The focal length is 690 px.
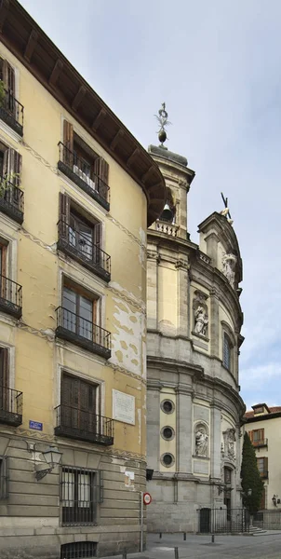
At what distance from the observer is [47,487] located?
66.5ft

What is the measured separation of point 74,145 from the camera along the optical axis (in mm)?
25438

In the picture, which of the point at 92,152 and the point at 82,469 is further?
the point at 92,152

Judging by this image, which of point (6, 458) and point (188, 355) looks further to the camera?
point (188, 355)

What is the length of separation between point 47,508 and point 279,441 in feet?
172

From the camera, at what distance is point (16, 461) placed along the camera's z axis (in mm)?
19125

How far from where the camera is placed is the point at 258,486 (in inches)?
2279

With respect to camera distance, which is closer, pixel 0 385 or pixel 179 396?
pixel 0 385

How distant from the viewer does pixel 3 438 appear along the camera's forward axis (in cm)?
1875

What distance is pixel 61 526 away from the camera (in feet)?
67.9

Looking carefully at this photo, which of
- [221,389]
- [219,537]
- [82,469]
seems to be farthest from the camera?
[221,389]

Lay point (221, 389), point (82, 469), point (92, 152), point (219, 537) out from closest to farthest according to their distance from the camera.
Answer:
1. point (82, 469)
2. point (92, 152)
3. point (219, 537)
4. point (221, 389)

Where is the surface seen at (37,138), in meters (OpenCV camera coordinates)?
(-3.37, -4.63, 22.69)

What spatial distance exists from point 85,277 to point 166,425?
17.9 metres

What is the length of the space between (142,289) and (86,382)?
239 inches

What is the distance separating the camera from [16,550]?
18.6m

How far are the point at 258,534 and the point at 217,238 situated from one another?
19.5 metres

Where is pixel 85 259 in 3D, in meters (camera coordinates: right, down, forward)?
(-1.92, -0.69, 23.92)

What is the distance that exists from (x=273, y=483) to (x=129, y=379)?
47782mm

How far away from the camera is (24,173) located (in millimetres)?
21688

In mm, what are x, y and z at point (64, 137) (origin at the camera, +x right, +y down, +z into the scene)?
(-2658, -4974, 24234)

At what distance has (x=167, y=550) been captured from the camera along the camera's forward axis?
2573 centimetres

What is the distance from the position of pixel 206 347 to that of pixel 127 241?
1879 centimetres
